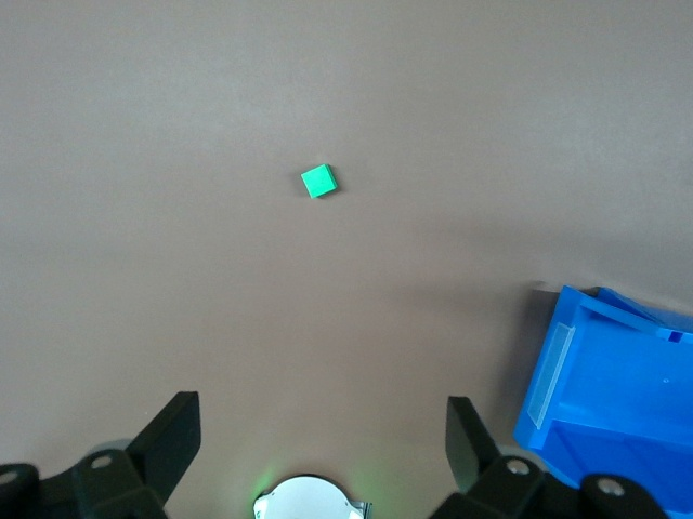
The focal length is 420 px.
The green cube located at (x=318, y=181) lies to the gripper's left.
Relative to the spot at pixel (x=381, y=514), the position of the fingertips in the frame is higher.
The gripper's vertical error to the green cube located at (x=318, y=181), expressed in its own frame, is 137mm up.
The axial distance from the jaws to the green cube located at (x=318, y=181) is 399mm.
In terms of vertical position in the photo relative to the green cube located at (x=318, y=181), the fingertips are further down.
